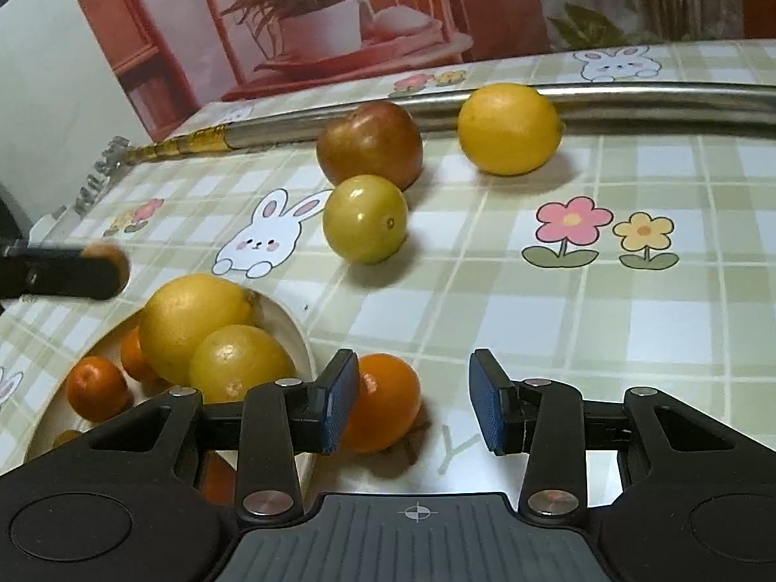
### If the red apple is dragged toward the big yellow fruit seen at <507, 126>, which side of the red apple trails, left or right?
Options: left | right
left

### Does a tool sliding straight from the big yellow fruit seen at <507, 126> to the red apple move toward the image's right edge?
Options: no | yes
no

